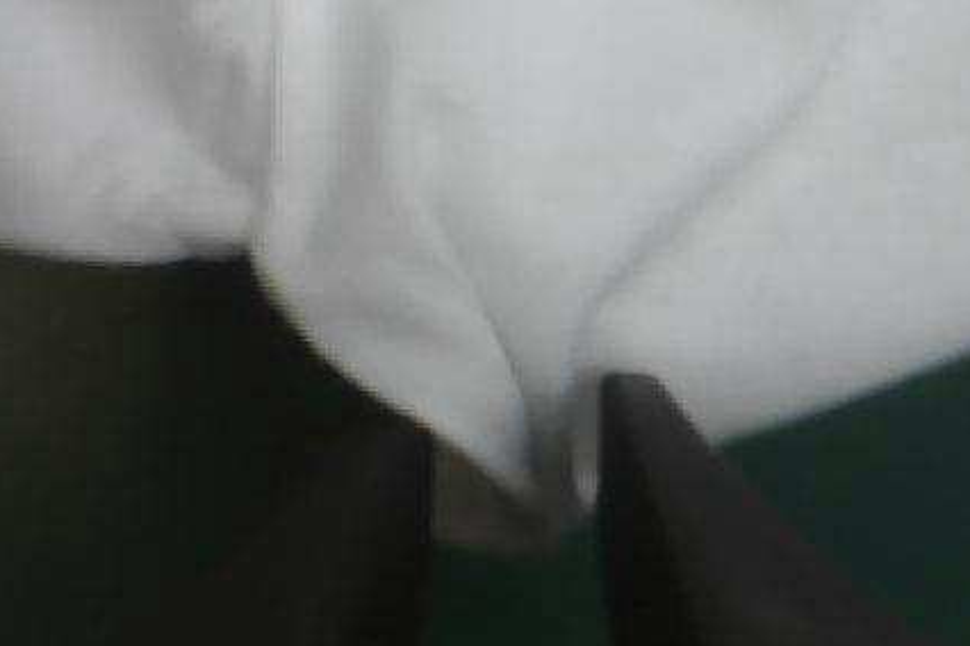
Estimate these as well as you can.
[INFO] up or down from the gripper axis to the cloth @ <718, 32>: up
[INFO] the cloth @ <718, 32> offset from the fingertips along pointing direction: 36 mm
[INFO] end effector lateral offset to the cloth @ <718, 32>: 24 mm right
